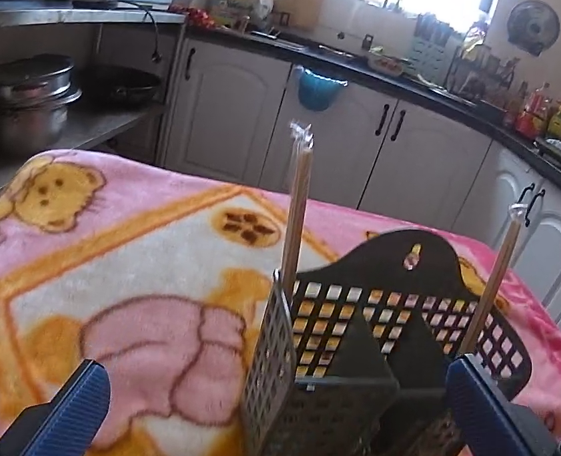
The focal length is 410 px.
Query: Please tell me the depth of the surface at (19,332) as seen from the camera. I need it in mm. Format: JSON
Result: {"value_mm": 274}
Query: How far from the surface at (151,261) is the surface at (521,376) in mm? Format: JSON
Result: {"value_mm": 351}
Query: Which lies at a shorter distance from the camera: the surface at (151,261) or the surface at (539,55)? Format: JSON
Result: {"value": "surface at (151,261)"}
